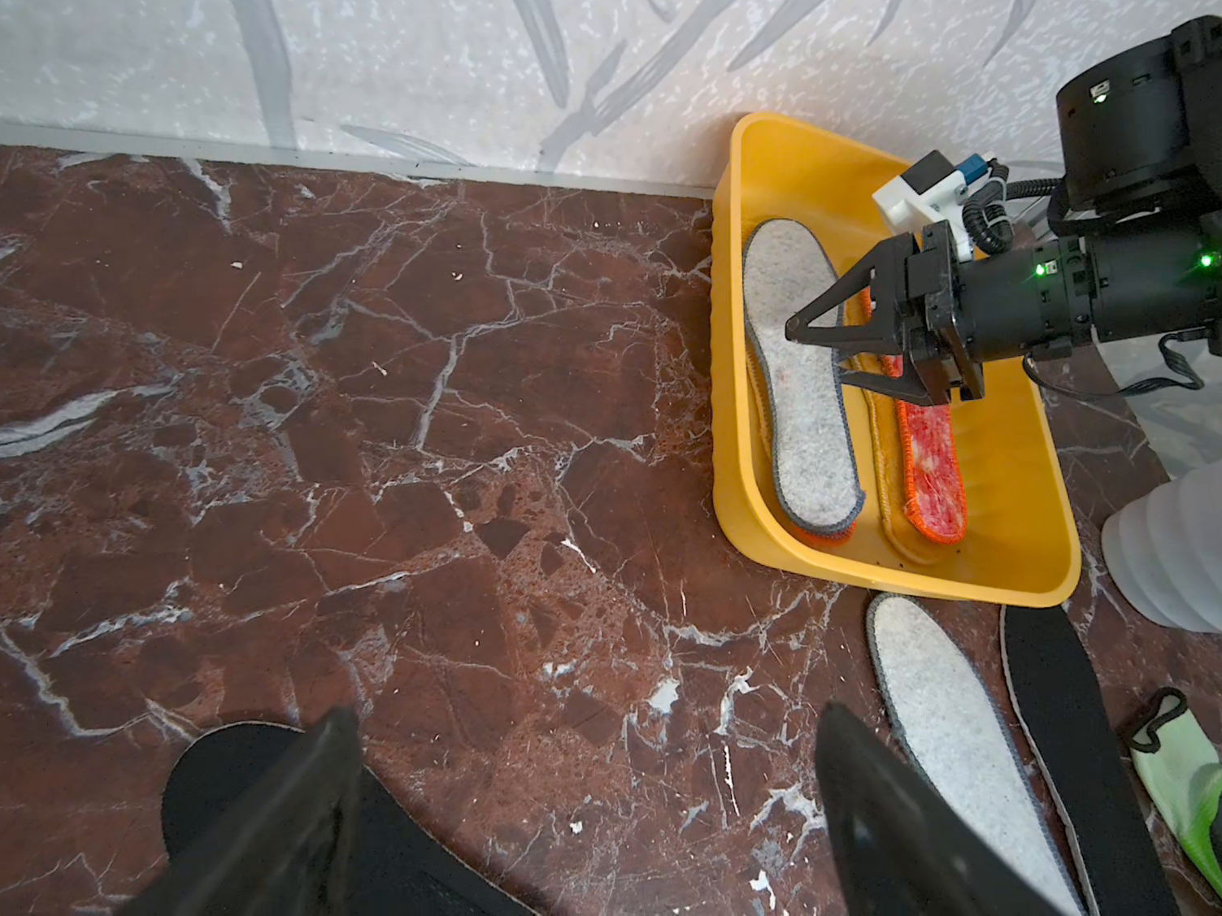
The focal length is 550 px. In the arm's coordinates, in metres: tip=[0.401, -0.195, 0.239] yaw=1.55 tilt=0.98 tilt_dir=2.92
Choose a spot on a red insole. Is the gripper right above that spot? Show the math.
Red insole: at (935, 480)
Spot straight below the gripper: (472, 733)
Offset right in the picture ≈ 0.324 m
Offset up in the picture ≈ 0.157 m
Picture right, in the arm's axes = (cos(yaw), sin(yaw)) = (cos(1.55), sin(1.55)) = (0.021, 1.000)
Picture up, in the arm's axes = (-sin(yaw), cos(yaw)) = (-1.000, 0.021)
Move = offset right × picture right + offset up × picture up = 0.324 × (0.021, 1.000) + 0.157 × (-1.000, 0.021) = (-0.150, 0.327) m
Target = tip + move = (0.401, -0.195) + (-0.150, 0.327) = (0.251, 0.132) m
Distance to move = √((-0.150)² + 0.327²) = 0.360 m
Lined up (within 0.02 m)? 0.360 ≥ 0.02, so no
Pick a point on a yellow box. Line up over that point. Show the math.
Yellow box: at (730, 414)
Spot straight below the gripper: (472, 733)
Offset right in the picture ≈ 0.134 m
Offset up in the picture ≈ 0.163 m
Picture right, in the arm's axes = (cos(yaw), sin(yaw)) = (cos(1.55), sin(1.55)) = (0.021, 1.000)
Picture up, in the arm's axes = (-sin(yaw), cos(yaw)) = (-1.000, 0.021)
Move = offset right × picture right + offset up × picture up = 0.134 × (0.021, 1.000) + 0.163 × (-1.000, 0.021) = (-0.160, 0.137) m
Target = tip + move = (0.401, -0.195) + (-0.160, 0.137) = (0.241, -0.058) m
Distance to move = √((-0.160)² + 0.137²) = 0.211 m
Already lined up (within 0.02 m)? 0.211 ≥ 0.02, so no
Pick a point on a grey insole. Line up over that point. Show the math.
Grey insole: at (802, 414)
Spot straight below the gripper: (472, 733)
Offset right in the picture ≈ 0.207 m
Offset up in the picture ≈ 0.186 m
Picture right, in the arm's axes = (cos(yaw), sin(yaw)) = (cos(1.55), sin(1.55)) = (0.021, 1.000)
Picture up, in the arm's axes = (-sin(yaw), cos(yaw)) = (-1.000, 0.021)
Move = offset right × picture right + offset up × picture up = 0.207 × (0.021, 1.000) + 0.186 × (-1.000, 0.021) = (-0.182, 0.211) m
Target = tip + move = (0.401, -0.195) + (-0.182, 0.211) = (0.219, 0.016) m
Distance to move = √((-0.182)² + 0.211²) = 0.279 m
Already lined up (within 0.02 m)? 0.279 ≥ 0.02, so no
